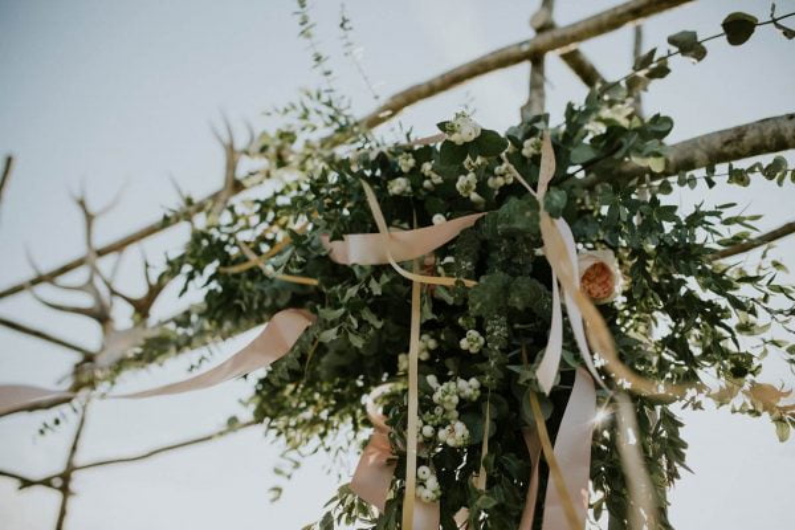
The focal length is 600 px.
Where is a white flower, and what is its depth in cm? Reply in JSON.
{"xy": [599, 274], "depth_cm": 79.6}
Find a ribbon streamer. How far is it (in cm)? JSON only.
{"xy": [244, 357], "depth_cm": 89.6}
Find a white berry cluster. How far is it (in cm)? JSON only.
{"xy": [448, 411], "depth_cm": 74.2}
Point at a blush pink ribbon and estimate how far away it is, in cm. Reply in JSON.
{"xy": [396, 243], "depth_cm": 83.2}
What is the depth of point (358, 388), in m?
1.112
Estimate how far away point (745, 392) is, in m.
0.741
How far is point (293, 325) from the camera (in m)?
0.936
